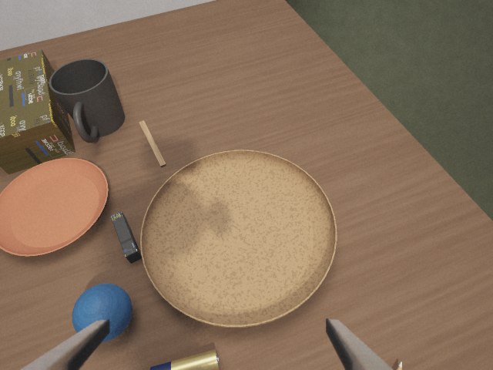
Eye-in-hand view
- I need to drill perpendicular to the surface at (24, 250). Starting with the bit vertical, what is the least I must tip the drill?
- 43 degrees
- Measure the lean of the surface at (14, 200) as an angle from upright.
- 53 degrees
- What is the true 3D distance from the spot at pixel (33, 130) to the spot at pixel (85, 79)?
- 11.9 cm
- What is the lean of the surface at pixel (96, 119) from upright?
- 4 degrees
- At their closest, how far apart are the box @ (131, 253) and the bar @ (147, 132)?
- 9.0 cm
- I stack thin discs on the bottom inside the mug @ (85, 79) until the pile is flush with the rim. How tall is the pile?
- 8.1 cm
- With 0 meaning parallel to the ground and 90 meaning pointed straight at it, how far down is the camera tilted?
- 55 degrees
